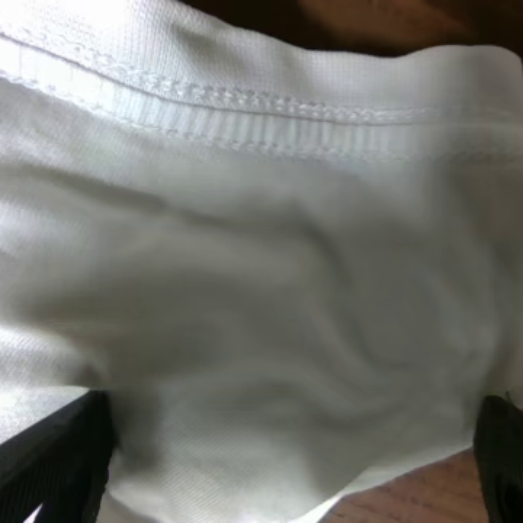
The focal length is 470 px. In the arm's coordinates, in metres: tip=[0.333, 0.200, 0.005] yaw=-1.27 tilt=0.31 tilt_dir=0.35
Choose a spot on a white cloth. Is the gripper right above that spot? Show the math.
White cloth: pixel (202, 218)
Spot straight below the gripper: (293, 419)
Gap right in the picture: about -0.018 m
Gap up in the picture: about 0.042 m
Picture right, in the arm's axes = (cos(yaw), sin(yaw)) = (cos(-1.27), sin(-1.27)) = (0.296, -0.955)
Picture up, in the arm's axes = (-sin(yaw), cos(yaw)) = (0.955, 0.296)
Move = gap right * picture right + gap up * picture up = -0.018 * (0.296, -0.955) + 0.042 * (0.955, 0.296) = (0.035, 0.030) m
Goal = tip + move = (0.333, 0.200) + (0.035, 0.030) = (0.368, 0.230) m
Length of the move = sqrt(0.035^2 + 0.030^2) = 0.046 m
Lined up (within 0.02 m)? 0.046 >= 0.02, so no
